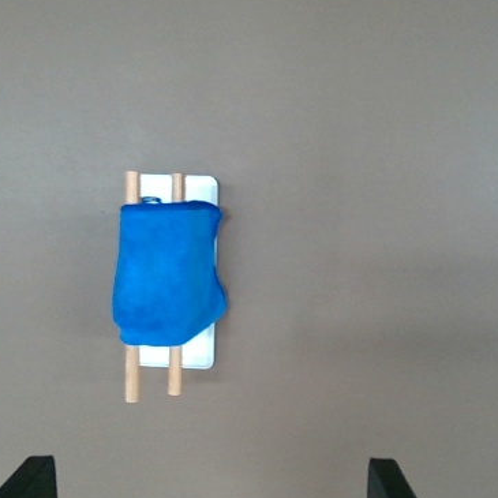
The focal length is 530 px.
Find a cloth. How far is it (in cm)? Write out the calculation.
Position in the image: (169, 298)
Edges: (164, 203), (171, 345)
Size in pixels = sqrt((171 - 164)^2 + (345 - 203)^2) = 142 px
True size ≈ 14.7 cm
Distance = focal length * true size / size in pixels = 530 * 14.7 / 142 = 54.9 cm
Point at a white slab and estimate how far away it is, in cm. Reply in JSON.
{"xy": [201, 188], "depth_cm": 64.6}
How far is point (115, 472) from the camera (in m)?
0.71
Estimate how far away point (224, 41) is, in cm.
62.7
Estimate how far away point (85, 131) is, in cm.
65.0
